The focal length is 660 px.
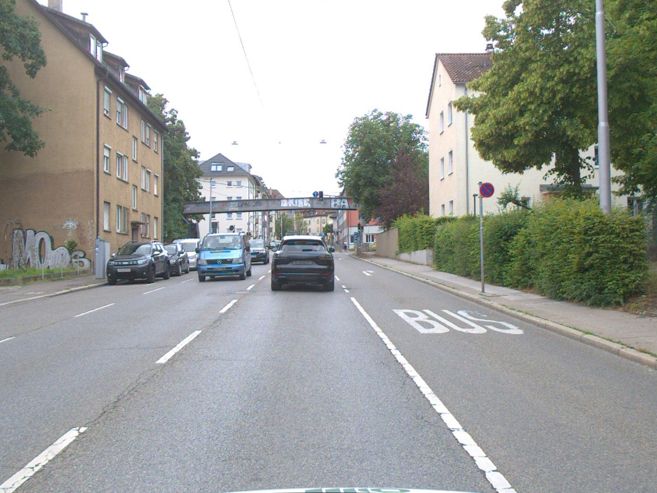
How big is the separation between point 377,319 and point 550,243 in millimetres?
5438

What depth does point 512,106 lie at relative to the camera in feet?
75.7

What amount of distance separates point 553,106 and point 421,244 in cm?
1671

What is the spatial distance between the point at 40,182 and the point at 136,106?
9.45 metres

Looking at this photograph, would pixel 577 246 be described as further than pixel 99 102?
No

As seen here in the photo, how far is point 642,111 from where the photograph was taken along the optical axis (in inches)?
887

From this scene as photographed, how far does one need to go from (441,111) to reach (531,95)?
21.4m

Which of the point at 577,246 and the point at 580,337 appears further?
the point at 577,246

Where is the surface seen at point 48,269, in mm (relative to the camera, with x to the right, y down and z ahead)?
(-13594, 1077, 32128)

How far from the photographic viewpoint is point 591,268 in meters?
14.3

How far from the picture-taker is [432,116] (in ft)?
156

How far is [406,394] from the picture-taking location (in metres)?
6.63

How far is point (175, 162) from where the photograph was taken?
58.6m

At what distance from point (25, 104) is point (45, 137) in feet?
12.3

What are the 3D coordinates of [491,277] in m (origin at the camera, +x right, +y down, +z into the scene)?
(5.28, 0.96, 21.51)

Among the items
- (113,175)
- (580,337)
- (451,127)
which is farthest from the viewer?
(451,127)

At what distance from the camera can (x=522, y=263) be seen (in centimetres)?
1909

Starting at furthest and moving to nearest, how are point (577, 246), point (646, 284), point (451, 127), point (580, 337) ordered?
point (451, 127) → point (577, 246) → point (646, 284) → point (580, 337)

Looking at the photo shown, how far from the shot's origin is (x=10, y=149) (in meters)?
30.0

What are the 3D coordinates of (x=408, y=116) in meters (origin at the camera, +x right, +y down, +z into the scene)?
(7.04, -10.91, 58.29)

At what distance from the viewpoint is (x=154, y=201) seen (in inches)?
1759

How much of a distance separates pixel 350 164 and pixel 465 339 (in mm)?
55165

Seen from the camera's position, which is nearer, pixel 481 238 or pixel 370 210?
pixel 481 238
